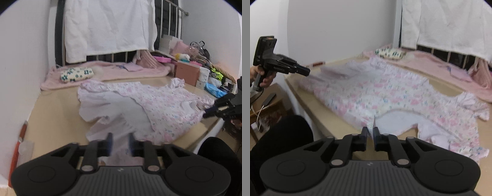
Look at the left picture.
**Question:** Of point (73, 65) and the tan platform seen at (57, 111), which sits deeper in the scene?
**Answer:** point (73, 65)

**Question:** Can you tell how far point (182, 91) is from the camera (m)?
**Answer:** 0.472 m

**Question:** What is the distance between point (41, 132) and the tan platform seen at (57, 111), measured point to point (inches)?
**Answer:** 3.8 in

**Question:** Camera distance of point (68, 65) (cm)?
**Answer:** 70.4 cm

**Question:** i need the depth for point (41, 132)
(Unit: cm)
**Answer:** 21.7 cm

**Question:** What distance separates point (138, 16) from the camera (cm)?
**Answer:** 66.9 cm

